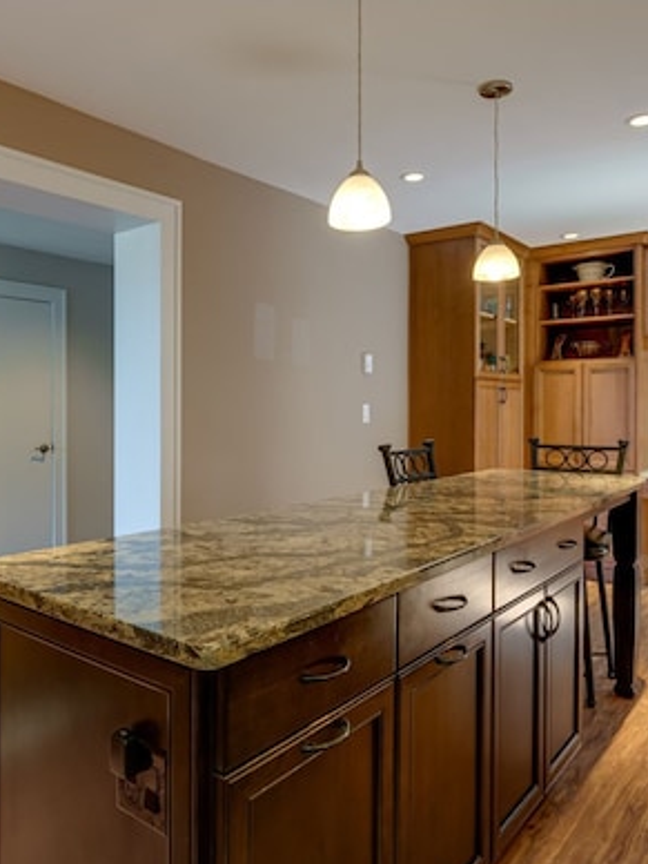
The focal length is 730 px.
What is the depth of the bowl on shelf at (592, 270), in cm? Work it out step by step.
Edge pixels: (575, 272), (615, 268)
Actual span ≈ 30.2 cm
Span in pixels = √((615 − 575)² + (272 − 268)²) = 40 px
Depth = focal length × actual span ÷ span in pixels = 730 × 30.2 ÷ 40 = 551.1 cm
